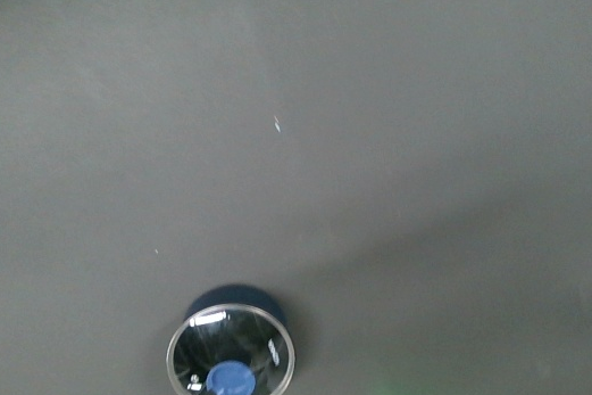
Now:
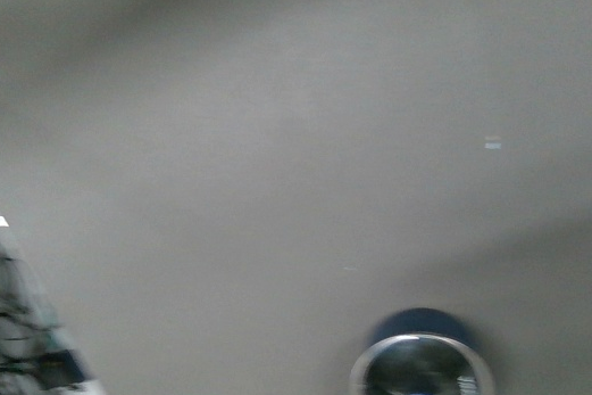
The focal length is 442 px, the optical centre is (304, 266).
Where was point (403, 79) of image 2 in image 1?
[190, 61]
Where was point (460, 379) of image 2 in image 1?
[271, 345]
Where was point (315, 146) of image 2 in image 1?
[107, 126]
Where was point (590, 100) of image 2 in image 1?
[352, 90]
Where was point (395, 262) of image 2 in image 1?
[201, 241]
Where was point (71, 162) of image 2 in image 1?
out of view
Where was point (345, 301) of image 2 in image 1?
[156, 283]
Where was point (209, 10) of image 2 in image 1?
out of view
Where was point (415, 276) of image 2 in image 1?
[221, 253]
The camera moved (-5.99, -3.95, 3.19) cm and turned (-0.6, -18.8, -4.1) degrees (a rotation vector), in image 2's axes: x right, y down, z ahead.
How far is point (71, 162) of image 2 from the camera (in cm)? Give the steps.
Same point in image 1: out of view, so can't triangulate
Depth ≈ 66.1 cm
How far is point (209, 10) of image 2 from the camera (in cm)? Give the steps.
Same point in image 1: out of view, so can't triangulate
Depth ≈ 54.5 cm
